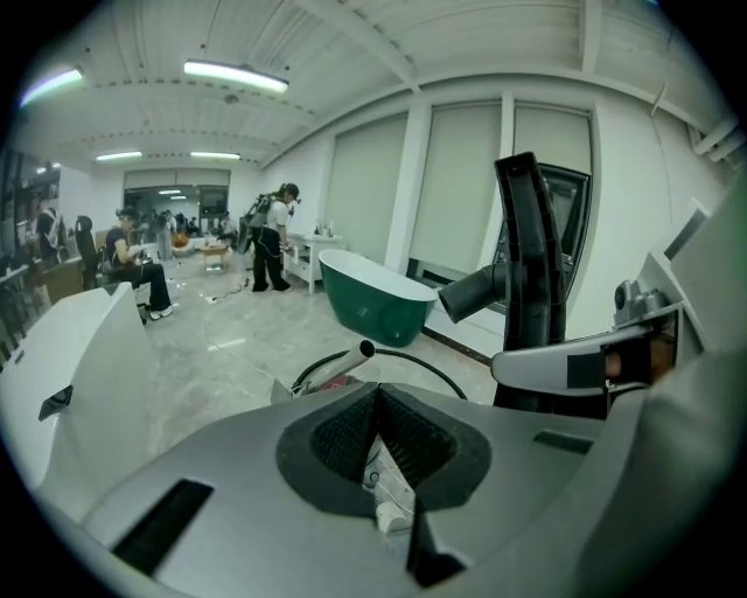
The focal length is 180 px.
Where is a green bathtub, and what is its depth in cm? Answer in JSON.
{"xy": [375, 301], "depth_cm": 143.0}
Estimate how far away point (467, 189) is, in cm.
144.8
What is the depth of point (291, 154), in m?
3.172
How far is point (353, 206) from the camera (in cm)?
243.5
